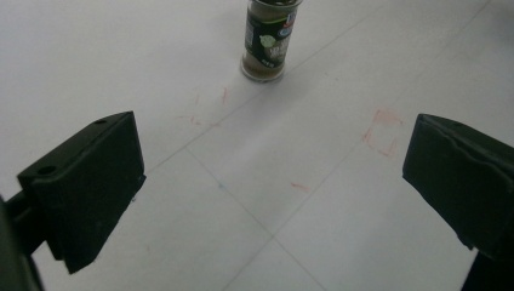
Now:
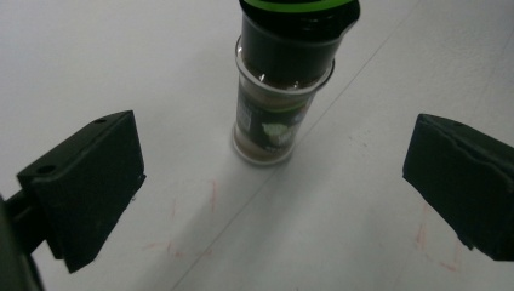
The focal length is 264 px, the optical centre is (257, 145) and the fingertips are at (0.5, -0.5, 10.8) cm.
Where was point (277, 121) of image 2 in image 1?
[269, 33]
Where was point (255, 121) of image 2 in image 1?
[255, 35]
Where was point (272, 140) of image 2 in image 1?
[266, 52]
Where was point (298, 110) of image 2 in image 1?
[282, 26]
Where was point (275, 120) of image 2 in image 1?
[268, 32]
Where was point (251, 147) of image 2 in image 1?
[252, 63]
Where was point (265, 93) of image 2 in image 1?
[262, 7]
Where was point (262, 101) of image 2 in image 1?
[260, 16]
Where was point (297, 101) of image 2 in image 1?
[283, 14]
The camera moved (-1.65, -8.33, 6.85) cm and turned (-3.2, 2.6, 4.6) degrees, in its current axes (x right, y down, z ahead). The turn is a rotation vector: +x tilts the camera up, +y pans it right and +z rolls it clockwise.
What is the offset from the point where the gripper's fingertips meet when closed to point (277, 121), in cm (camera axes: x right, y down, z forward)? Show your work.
Match in image 1: (269, 33)
Lens distortion: small
Corrected for the turn = (269, 33) rotated by (3.2, -2.6, -4.6) degrees = (247, 15)
Parallax in y = 15 - 121 = -106 px
Pixels from centre = 15 - 145 = -130 px
Depth = (focal length * move down - pixels from centre * move ahead) / parallax = (264 * (-8.33) - (-130) * 6.85) / (-106) = (-2199.12 - (-890.5)) / (-106) = -1308.62 / (-106) = 12.3 cm
Right of the camera = (x - centre x) * depth / focal length = (277 - 257) * 12.3 / 264 = 0.9 cm
Down from the camera = (y - centre y) * depth / focal length = (121 - 145) * 12.3 / 264 = -1.1 cm
From the fingertips = (right, down, depth) - fingertips = (0.9, -1.1, 12.3) - (0.5, -0.5, 10.8) = (0.4, -0.6, 1.5) cm
Between the fingers? no
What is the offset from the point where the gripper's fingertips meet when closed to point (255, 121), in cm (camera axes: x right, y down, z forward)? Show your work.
Match in image 1: (255, 35)
Lens distortion: small
Corrected for the turn = (255, 35) rotated by (3.2, -2.6, -4.6) degrees = (233, 18)
Parallax in y = 18 - 121 = -103 px
Pixels from centre = 18 - 145 = -127 px
Depth = (focal length * move down - pixels from centre * move ahead) / parallax = (264 * (-8.33) - (-127) * 6.85) / (-103) = (-2199.12 - (-869.95)) / (-103) = -1329.17 / (-103) = 12.9 cm
Right of the camera = (x - centre x) * depth / focal length = (255 - 257) * 12.9 / 264 = -0.1 cm
Down from the camera = (y - centre y) * depth / focal length = (121 - 145) * 12.9 / 264 = -1.2 cm
From the fingertips = (right, down, depth) - fingertips = (-0.1, -1.2, 12.9) - (0.5, -0.5, 10.8) = (-0.6, -0.7, 2.1) cm
Between the fingers? no
